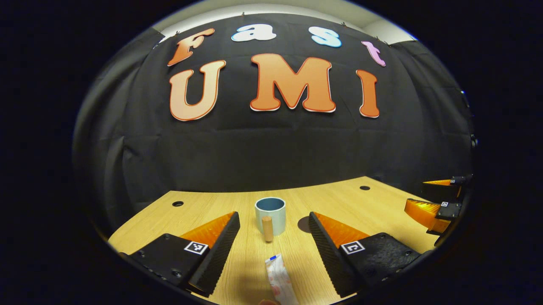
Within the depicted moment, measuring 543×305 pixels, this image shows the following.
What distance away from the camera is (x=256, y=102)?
1.726 feet

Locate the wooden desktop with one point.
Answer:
[238,262]

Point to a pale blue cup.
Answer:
[270, 210]

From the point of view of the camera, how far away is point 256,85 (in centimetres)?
51.1

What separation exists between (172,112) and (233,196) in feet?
1.820

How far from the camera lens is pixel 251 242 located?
10.71 inches

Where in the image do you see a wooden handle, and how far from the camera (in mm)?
[267,228], 260 mm

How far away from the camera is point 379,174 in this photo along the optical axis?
62.9 cm

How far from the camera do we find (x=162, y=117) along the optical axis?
51.6 centimetres

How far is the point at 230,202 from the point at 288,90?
22.89 inches

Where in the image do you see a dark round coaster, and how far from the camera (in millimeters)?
(304, 223), 340 millimeters

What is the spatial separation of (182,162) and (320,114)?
71.1cm

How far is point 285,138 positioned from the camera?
580mm

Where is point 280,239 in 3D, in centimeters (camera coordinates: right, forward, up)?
(2.1, 28.1, -24.1)

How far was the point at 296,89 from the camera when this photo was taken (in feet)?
1.702

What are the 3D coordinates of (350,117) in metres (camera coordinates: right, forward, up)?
(0.381, 0.554, 0.211)

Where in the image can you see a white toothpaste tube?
[279, 277]

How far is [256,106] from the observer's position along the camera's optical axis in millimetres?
530

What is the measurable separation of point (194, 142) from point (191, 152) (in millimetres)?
58
